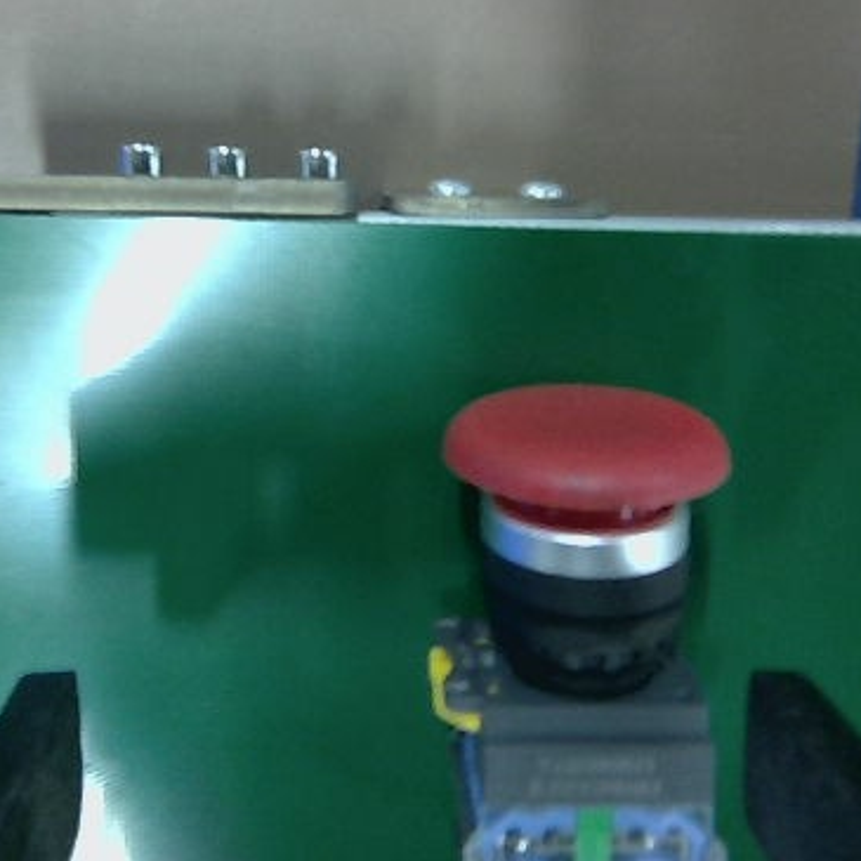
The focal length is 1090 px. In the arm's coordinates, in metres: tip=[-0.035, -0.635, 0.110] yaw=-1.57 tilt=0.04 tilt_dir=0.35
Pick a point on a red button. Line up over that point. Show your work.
Red button: at (576, 449)
Spot straight below the gripper: (416, 632)
Gap right in the image: about 0.024 m
Gap up in the image: about 0.035 m
Image right, in the arm's axes = (cos(yaw), sin(yaw)) = (cos(-1.57), sin(-1.57)) = (0.001, -1.000)
Image up, in the arm's axes = (-sin(yaw), cos(yaw)) = (1.000, 0.001)
Move = gap right * image right + gap up * image up = 0.024 * (0.001, -1.000) + 0.035 * (1.000, 0.001) = (0.035, -0.024) m
New position = tip + move = (-0.035, -0.635) + (0.035, -0.024) = (0.000, -0.659) m
Distance to move = sqrt(0.035^2 + (-0.024)^2) = 0.042 m
Lined up already (within 0.02 m)? 0.042 >= 0.02, so no
